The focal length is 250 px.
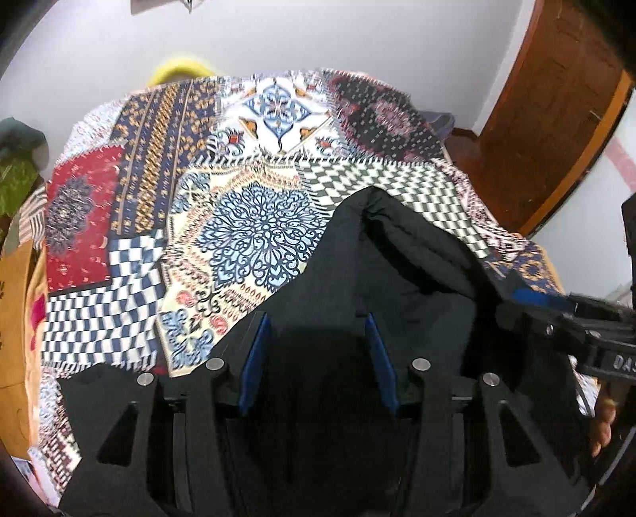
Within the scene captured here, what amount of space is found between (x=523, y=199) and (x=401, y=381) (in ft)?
6.324

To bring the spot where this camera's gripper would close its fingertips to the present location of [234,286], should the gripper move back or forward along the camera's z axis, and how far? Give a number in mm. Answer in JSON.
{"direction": "forward", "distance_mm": 56}

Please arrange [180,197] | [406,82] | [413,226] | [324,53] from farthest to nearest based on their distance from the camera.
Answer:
1. [406,82]
2. [324,53]
3. [180,197]
4. [413,226]

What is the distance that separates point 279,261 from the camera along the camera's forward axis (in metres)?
0.197

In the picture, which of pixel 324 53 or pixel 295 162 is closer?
pixel 295 162

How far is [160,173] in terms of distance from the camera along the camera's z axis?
0.263 metres

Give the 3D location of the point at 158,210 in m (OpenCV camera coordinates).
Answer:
(-0.191, -0.054, 0.242)

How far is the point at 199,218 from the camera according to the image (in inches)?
8.78

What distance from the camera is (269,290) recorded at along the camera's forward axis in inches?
7.30

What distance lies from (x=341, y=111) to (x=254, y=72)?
33.85 inches

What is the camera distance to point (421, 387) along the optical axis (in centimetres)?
6.4

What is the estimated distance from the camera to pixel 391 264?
0.184 meters

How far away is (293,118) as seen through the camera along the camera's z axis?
34.1 cm

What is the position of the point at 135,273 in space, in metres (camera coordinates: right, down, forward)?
(-0.196, 0.019, 0.207)

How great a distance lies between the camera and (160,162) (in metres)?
0.269

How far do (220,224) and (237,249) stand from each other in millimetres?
34

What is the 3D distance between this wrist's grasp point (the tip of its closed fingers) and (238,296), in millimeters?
82

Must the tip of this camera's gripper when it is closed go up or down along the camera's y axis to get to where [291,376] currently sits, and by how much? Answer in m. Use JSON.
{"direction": "down", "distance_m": 0.028}

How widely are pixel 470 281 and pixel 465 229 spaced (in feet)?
0.687

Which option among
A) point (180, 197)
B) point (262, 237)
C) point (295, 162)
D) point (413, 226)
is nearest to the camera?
point (413, 226)

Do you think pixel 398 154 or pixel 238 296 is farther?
pixel 398 154

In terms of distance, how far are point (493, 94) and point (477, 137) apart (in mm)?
430

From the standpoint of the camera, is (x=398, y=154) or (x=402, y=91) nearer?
(x=398, y=154)

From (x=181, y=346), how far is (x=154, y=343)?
34mm

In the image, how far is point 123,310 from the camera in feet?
0.630

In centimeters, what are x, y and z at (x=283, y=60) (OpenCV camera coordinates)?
(-16.6, -92.1, 86.8)

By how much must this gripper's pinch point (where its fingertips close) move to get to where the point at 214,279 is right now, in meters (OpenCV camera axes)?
(-0.086, -0.016, 0.058)
